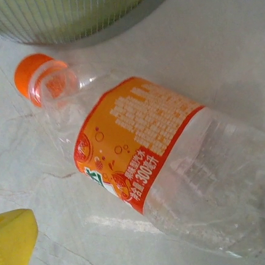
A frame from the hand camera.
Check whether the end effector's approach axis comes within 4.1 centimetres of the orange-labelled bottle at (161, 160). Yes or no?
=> yes
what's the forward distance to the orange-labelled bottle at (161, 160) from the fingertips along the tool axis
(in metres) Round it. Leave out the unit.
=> 0.01
